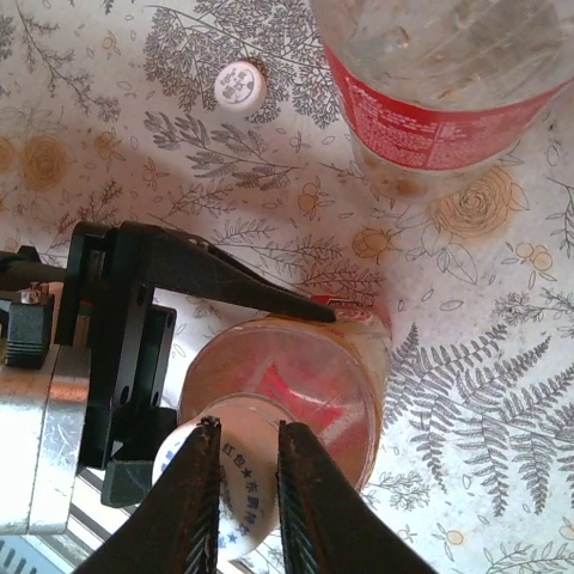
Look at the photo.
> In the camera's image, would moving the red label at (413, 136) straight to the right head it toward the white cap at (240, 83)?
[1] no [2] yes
1
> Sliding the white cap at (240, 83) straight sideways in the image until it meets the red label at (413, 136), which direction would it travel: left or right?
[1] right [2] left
1
